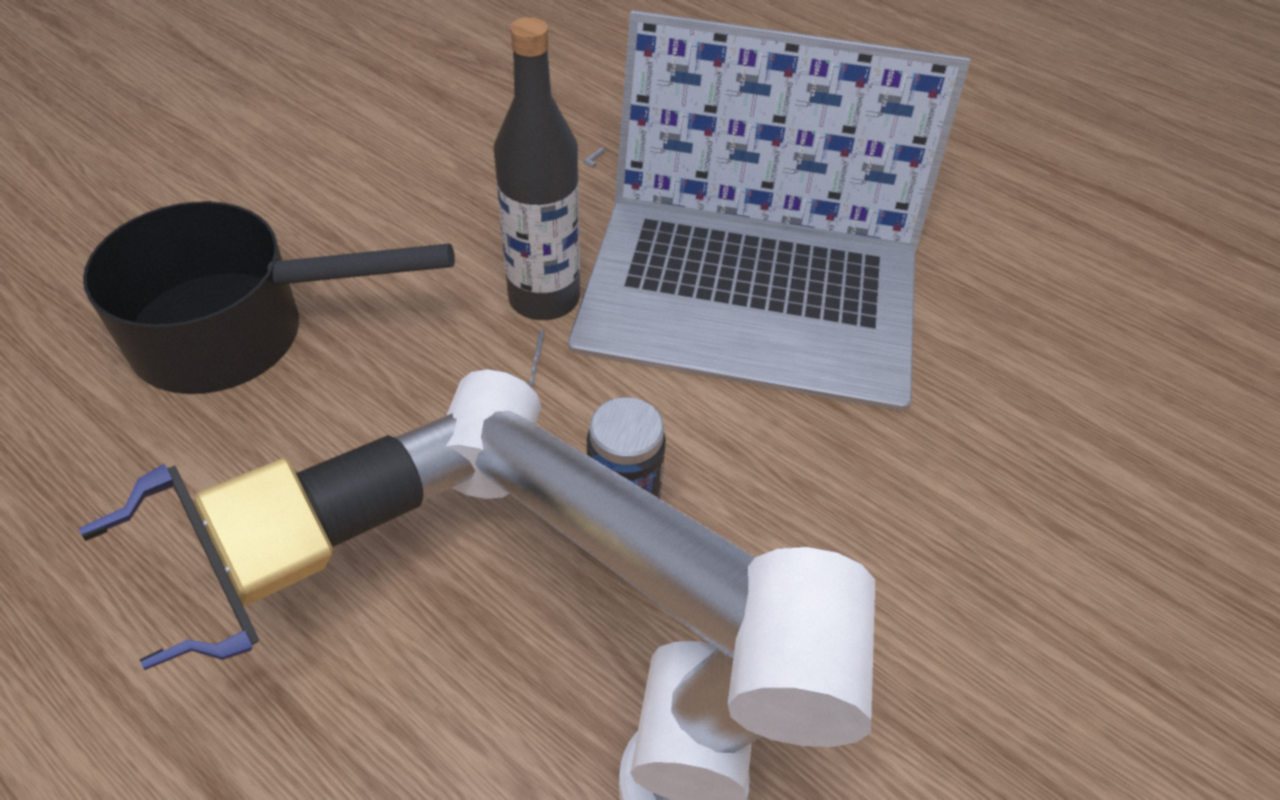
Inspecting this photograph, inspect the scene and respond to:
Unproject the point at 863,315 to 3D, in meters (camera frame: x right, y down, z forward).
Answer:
(0.231, -0.087, 0.978)

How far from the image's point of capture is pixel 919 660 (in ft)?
2.474

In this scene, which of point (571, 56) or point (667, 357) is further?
point (571, 56)

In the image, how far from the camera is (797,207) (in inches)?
41.01

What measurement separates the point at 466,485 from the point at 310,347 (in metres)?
0.303

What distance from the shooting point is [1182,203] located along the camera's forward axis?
1.137 m

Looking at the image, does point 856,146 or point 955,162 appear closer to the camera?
point 856,146

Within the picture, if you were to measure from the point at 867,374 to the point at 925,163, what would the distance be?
0.796ft

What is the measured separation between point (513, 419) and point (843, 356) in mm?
385

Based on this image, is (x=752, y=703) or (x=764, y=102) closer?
(x=752, y=703)

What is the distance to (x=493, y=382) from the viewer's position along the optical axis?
73.4cm

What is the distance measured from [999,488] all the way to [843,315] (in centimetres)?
23.5

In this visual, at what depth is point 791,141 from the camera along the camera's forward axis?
1002mm

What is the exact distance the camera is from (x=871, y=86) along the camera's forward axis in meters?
0.957

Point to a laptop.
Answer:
(769, 208)

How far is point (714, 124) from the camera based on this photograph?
100.7cm

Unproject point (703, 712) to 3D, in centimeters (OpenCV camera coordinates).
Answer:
(3.5, 17.2, 52.2)

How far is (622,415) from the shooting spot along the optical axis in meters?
0.739
